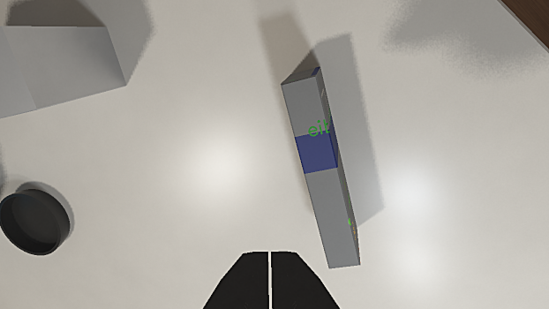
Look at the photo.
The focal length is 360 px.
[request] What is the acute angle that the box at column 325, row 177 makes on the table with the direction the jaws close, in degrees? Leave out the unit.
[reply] 75
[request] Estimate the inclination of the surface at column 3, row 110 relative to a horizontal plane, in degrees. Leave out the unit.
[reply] 0
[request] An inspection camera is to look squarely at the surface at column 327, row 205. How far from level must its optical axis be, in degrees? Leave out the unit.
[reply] 90
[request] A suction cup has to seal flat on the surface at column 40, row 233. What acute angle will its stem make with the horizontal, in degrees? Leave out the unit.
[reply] 90
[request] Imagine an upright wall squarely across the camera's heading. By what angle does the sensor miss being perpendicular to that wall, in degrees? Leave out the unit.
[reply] 21
